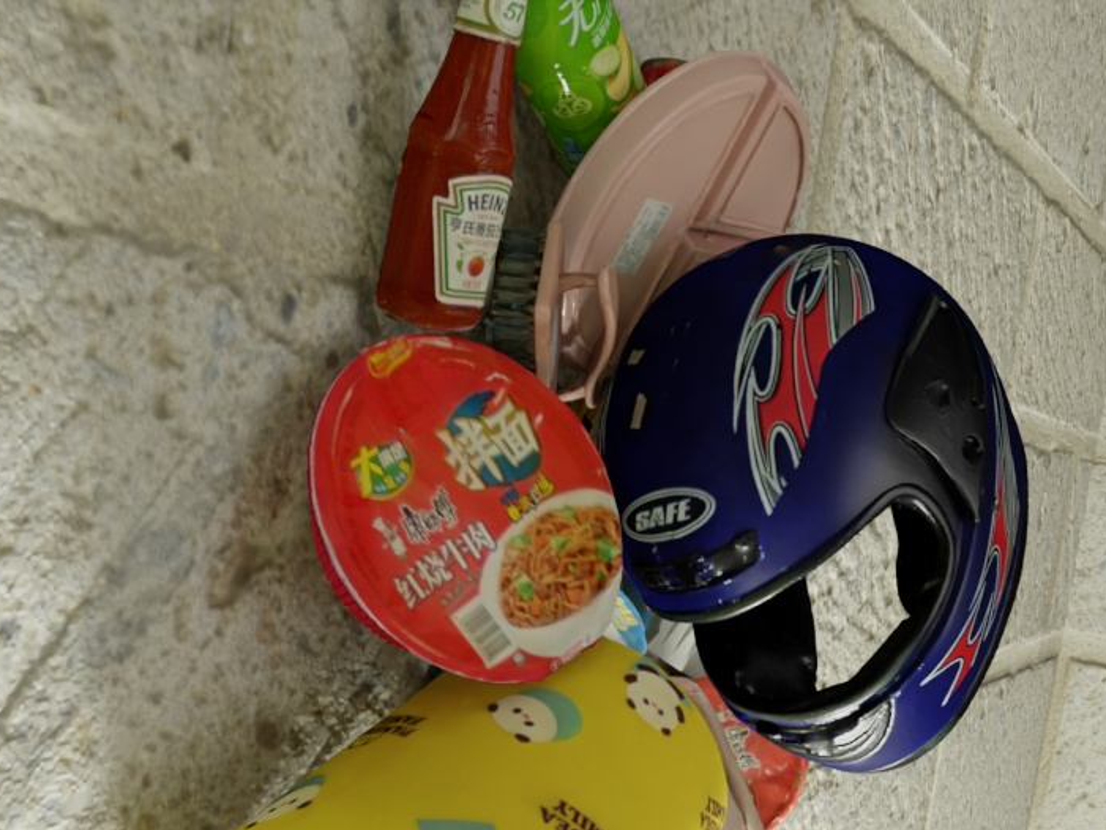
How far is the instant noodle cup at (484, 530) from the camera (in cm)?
76.6
